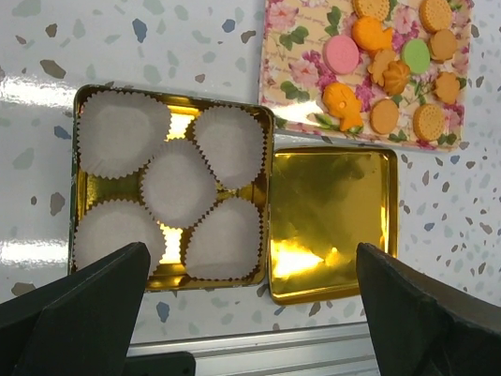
From the camera's view, which side of the gripper is the orange fish-shaped cookie near (341,100) on, left or right? right
The orange fish-shaped cookie near (341,100) would end up on which side, right or left, if the picture were turned through 180°? left
Because of the gold tin near (334,194), which side of the frame is the risky lane, left or right? right
